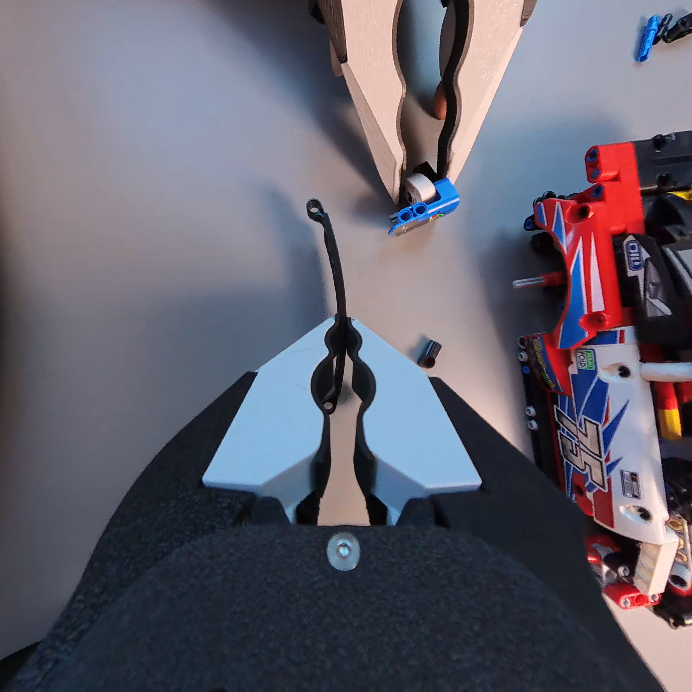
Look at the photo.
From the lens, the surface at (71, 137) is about fifteen centimetres away.
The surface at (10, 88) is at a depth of fifteen centimetres.
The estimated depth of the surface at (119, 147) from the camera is fifteen centimetres.
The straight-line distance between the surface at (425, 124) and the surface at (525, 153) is six centimetres.
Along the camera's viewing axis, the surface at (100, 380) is fifteen centimetres out.
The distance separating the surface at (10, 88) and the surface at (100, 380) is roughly sixteen centimetres.
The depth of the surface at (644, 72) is eighteen centimetres.
